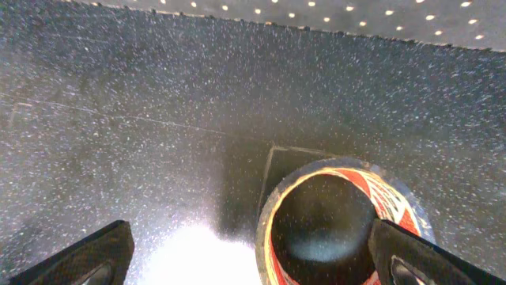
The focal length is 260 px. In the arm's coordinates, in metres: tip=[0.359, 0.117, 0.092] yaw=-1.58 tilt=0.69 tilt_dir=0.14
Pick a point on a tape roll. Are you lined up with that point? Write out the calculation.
Tape roll: at (389, 199)
Spot straight below the gripper: (260, 216)
Gap right in the image ≈ 0.070 m
Gap up in the image ≈ 0.011 m
Image right, in the arm's axes = (cos(yaw), sin(yaw)) = (cos(-1.58), sin(-1.58)) = (-0.009, -1.000)
Image up, in the arm's axes = (-sin(yaw), cos(yaw)) = (1.000, -0.009)
Move = gap right × image right + gap up × image up = 0.070 × (-0.009, -1.000) + 0.011 × (1.000, -0.009) = (0.010, -0.070) m
Goal = tip + move = (0.359, 0.117) + (0.010, -0.070) = (0.369, 0.047) m
Length of the move = √(0.010² + (-0.070)²) = 0.071 m
Lined up (within 0.02 m)? 0.071 ≥ 0.02, so no
